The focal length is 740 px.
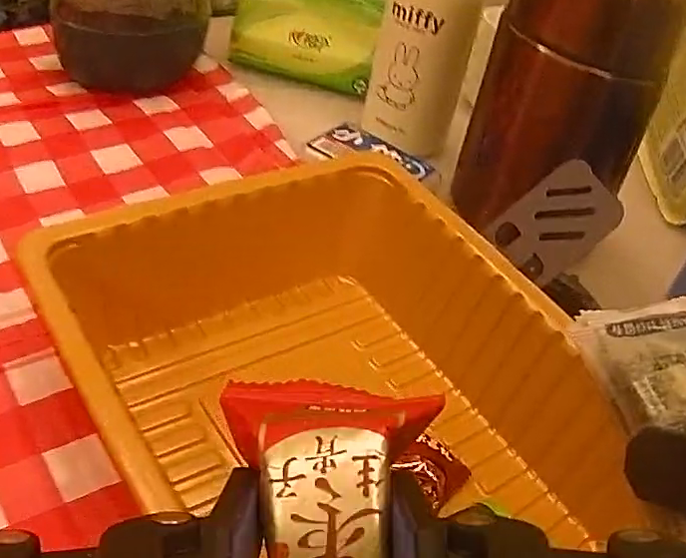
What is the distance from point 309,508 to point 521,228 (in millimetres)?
313

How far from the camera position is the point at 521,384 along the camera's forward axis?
353 mm

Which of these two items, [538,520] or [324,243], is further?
[324,243]

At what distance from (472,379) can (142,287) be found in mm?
172

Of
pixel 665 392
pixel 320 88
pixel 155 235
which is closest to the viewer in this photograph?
pixel 665 392

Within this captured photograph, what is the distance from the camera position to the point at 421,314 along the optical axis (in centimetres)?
39.8

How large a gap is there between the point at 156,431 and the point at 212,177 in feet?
0.66

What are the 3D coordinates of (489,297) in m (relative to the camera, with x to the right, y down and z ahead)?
(0.072, 0.009, 0.365)

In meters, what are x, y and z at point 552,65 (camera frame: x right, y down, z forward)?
(0.123, -0.126, 0.413)

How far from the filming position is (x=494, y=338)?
0.36 m

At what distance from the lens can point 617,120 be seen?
0.42 meters

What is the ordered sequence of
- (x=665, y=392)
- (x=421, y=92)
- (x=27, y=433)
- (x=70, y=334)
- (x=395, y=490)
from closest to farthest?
(x=395, y=490), (x=665, y=392), (x=70, y=334), (x=27, y=433), (x=421, y=92)

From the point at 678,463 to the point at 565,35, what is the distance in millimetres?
306

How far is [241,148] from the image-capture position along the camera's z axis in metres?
0.51

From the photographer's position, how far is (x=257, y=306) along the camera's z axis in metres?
0.40

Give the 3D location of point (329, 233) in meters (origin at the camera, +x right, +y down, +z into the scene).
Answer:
(-0.008, -0.026, 0.415)

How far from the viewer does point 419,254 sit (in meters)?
0.40

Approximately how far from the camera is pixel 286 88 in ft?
1.97

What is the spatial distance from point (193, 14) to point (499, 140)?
24.4cm

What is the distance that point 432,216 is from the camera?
38.8 cm

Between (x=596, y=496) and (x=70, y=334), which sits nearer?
(x=70, y=334)

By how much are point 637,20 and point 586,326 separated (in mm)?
264

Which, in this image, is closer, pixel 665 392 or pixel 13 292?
pixel 665 392
